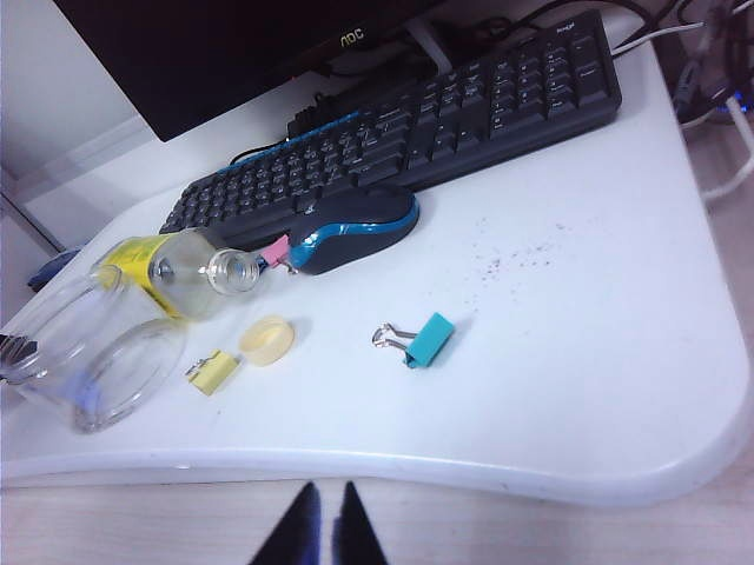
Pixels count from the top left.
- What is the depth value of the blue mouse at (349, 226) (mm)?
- approx. 344 millimeters
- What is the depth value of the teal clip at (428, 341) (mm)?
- approx. 247 millimeters
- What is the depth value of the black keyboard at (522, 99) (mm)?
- approx. 366 millimeters
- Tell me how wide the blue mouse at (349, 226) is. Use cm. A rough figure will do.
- approx. 4 centimeters
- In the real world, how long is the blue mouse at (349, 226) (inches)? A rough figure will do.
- approx. 4 inches
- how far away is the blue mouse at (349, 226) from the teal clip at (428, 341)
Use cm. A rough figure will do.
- approx. 12 centimeters
